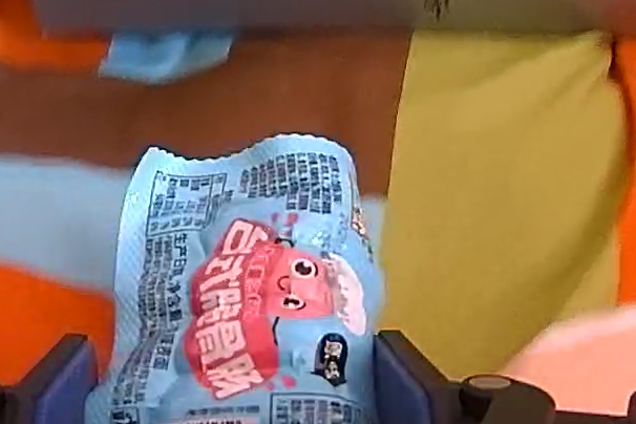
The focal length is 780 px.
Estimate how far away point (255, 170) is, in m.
0.160
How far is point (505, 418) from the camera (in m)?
0.085
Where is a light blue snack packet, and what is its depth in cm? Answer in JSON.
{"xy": [236, 394], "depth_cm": 12.6}
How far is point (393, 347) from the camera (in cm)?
12.3
